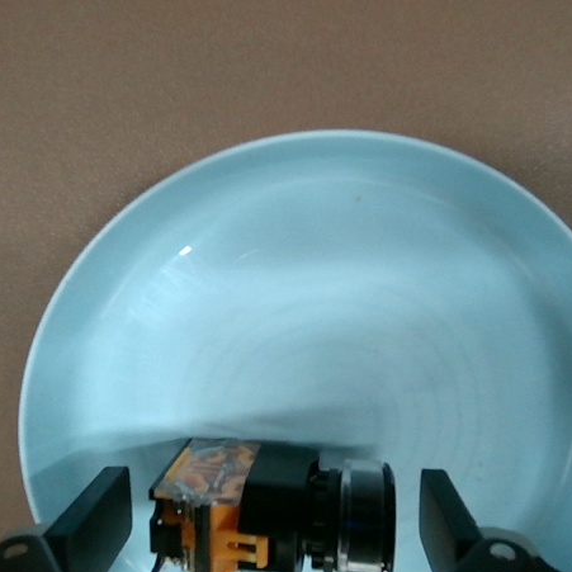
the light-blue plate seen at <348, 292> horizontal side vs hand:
Right.
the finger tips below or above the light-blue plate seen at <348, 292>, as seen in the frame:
Below.
